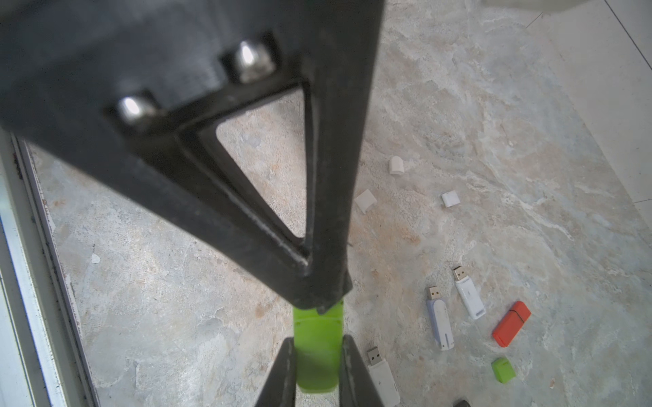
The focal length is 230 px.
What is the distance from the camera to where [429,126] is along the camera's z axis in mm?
311

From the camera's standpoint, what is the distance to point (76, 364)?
0.597ft

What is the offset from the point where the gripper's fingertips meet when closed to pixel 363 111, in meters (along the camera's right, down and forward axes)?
(0.009, -0.070, -0.050)

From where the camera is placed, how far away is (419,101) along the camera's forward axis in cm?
31.8

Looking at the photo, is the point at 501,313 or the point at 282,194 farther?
the point at 501,313

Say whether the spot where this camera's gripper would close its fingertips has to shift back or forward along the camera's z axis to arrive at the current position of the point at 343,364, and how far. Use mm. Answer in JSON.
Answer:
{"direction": "back", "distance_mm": 18}

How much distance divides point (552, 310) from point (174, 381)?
0.425 meters

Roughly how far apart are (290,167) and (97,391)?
9.57 inches

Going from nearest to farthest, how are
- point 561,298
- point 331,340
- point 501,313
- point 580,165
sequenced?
point 331,340 < point 501,313 < point 561,298 < point 580,165

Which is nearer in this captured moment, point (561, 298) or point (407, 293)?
point (407, 293)

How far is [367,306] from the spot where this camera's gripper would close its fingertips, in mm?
159

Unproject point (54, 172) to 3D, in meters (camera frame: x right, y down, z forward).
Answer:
(-0.240, -0.037, 0.209)

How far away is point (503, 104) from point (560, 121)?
0.108 m

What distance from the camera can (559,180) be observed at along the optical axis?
33.8 cm

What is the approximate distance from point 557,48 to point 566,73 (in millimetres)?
47

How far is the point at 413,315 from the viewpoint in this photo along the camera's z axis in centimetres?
24.7

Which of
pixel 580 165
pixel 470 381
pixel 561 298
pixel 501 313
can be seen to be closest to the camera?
pixel 470 381

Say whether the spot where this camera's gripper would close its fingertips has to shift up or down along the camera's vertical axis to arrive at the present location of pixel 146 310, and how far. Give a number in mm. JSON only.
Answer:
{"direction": "down", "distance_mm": 26}

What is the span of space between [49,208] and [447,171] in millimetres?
423

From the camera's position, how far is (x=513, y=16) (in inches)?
15.53

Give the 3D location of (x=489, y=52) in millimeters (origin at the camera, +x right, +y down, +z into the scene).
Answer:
(278, -245, 369)

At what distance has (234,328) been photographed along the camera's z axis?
0.210 meters

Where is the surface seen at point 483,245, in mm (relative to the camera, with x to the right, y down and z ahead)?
(209, 35, 286)

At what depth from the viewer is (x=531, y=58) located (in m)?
0.381

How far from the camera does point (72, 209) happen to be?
8.07 inches

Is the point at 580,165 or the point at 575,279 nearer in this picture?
the point at 575,279

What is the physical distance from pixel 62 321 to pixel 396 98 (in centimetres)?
41.0
